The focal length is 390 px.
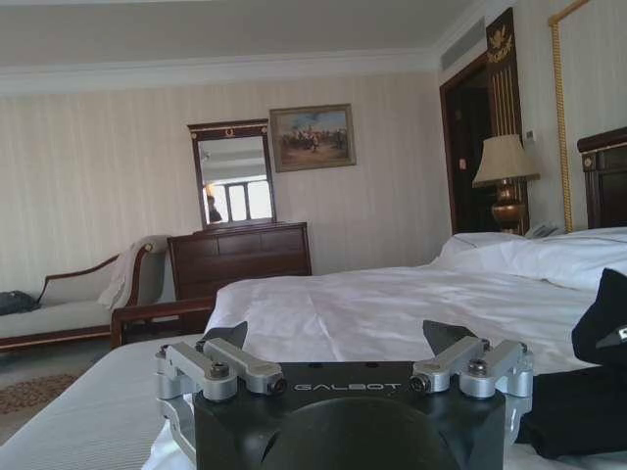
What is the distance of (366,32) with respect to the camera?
135.54 inches

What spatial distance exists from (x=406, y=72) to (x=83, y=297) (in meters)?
3.737

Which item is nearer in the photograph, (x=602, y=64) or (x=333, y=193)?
(x=602, y=64)

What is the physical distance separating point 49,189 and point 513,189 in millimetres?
3879

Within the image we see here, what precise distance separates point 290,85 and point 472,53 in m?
1.663

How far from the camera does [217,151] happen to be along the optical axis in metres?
3.618

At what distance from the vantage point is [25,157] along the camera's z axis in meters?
3.423

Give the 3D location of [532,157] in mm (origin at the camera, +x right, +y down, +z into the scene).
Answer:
(1544, -594, 2744)

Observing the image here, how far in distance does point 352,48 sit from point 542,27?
171.8 centimetres

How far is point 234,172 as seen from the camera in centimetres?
365.5

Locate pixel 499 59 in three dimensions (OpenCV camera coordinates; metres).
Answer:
(1.398, -1.386, 2.934)

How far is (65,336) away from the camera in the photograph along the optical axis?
9.466ft

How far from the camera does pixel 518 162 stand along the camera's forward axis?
256.6 cm

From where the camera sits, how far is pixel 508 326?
2.762 ft

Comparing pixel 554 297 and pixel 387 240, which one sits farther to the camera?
pixel 387 240

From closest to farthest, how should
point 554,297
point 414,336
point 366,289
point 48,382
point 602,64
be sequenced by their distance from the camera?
point 414,336 → point 554,297 → point 366,289 → point 602,64 → point 48,382

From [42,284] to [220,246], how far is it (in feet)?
5.702

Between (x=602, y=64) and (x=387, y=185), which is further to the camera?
(x=387, y=185)

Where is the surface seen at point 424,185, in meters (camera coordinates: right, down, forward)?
(1.117, -0.563, 3.979)

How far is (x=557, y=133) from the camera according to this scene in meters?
2.487

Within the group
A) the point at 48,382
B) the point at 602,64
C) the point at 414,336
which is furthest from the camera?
the point at 48,382

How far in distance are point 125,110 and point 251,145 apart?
1.185m

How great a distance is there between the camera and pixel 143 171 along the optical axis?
3577mm
